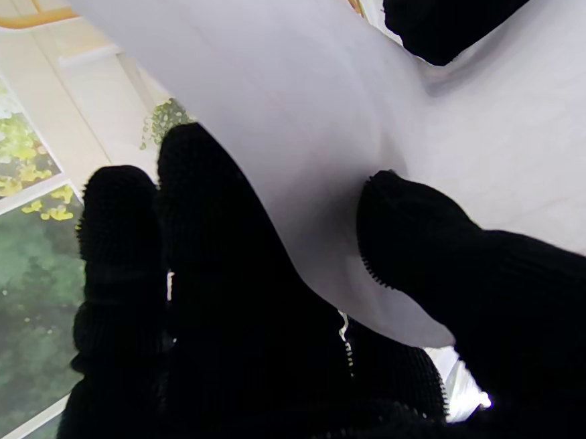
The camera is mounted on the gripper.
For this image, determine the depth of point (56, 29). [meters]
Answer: Approximately 0.362 m
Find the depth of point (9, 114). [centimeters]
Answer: Approximately 34.1 cm
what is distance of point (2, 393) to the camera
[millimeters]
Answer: Approximately 363 mm
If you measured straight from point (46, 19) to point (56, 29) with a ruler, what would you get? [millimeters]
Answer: Approximately 12 mm
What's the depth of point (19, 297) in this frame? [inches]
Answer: Approximately 14.2 in
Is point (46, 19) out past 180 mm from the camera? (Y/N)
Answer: Y
